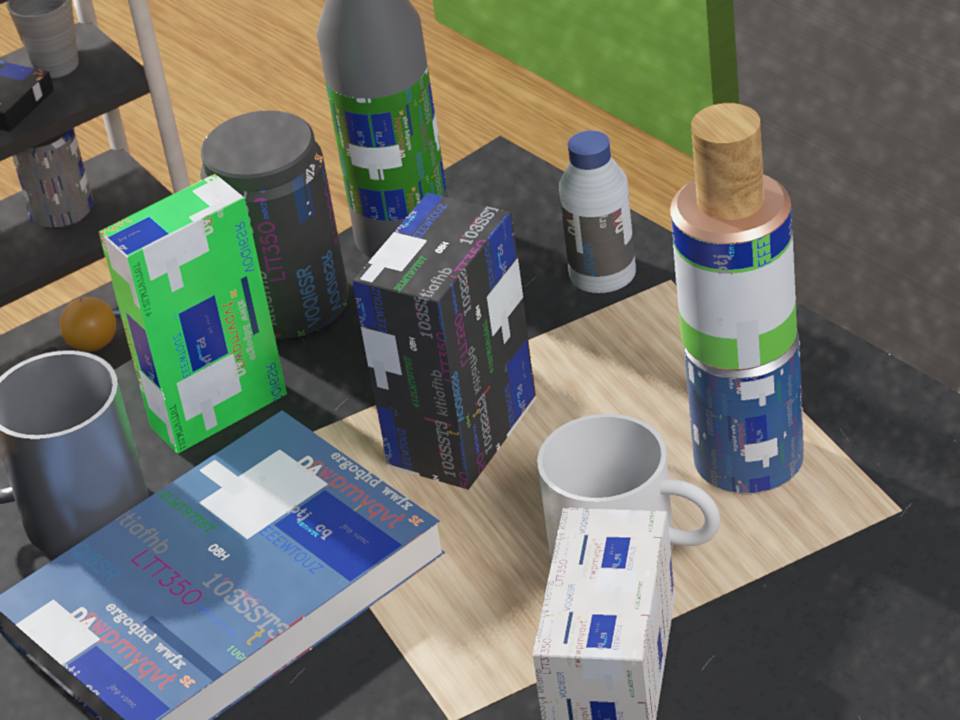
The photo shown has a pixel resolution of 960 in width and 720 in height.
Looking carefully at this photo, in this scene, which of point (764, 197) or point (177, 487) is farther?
point (177, 487)

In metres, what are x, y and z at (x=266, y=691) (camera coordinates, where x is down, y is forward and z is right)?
(0.209, 1.602, -0.134)

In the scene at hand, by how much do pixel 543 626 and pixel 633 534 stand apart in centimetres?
9.1

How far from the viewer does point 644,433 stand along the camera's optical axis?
1.642 m

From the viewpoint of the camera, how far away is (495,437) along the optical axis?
1.740 m

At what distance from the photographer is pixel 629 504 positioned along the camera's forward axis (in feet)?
5.233

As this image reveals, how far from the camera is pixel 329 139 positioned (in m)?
3.533

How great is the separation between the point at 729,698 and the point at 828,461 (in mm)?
219

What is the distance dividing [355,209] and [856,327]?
57.6cm

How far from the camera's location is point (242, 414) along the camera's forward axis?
180.4 cm

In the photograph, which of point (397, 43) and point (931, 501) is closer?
point (931, 501)

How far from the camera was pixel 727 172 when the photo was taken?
1.532 m

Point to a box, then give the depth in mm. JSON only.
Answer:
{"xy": [605, 616], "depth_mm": 1512}

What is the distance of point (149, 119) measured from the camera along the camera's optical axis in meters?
3.623

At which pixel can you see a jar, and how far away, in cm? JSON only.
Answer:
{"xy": [284, 215], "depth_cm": 179.2}

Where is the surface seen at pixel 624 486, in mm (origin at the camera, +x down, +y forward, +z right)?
(84, 1686, 96)

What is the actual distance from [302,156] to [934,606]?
1.771ft

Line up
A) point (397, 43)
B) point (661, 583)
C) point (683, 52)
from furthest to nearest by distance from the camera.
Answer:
1. point (683, 52)
2. point (397, 43)
3. point (661, 583)

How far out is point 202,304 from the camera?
5.682ft
